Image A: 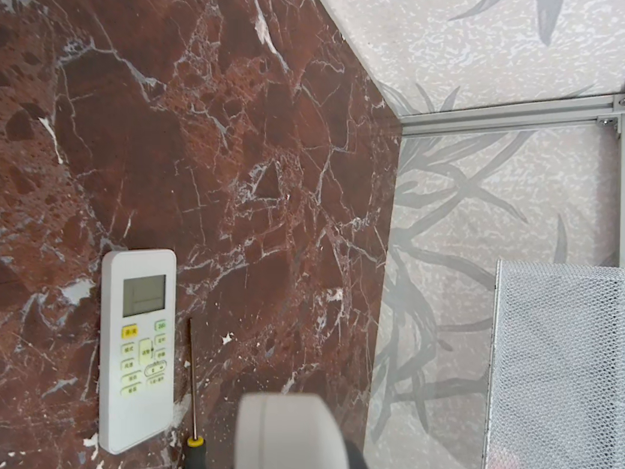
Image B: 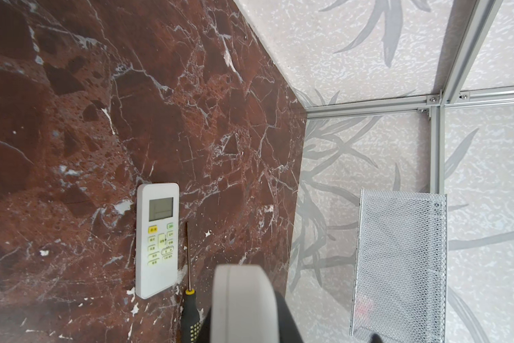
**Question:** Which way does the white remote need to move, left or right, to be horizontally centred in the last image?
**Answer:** right

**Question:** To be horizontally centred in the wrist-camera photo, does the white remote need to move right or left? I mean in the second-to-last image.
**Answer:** right

